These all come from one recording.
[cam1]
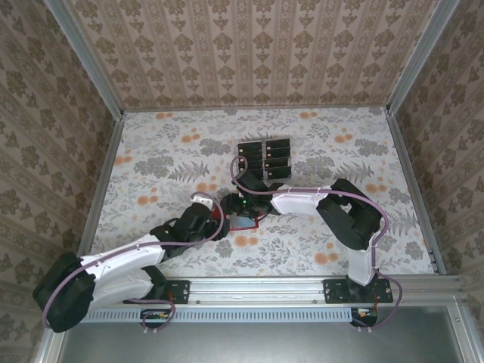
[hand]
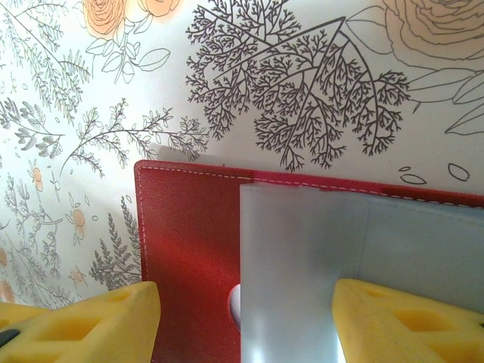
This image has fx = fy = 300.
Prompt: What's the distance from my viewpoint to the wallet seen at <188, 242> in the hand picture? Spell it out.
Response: Twelve centimetres

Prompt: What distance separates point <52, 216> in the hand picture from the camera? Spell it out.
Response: Twenty-one centimetres

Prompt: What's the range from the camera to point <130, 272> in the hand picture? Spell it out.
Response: Sixteen centimetres

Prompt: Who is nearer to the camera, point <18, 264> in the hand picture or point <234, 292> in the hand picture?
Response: Point <234, 292> in the hand picture

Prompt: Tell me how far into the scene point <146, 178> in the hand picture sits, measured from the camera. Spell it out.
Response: Fourteen centimetres

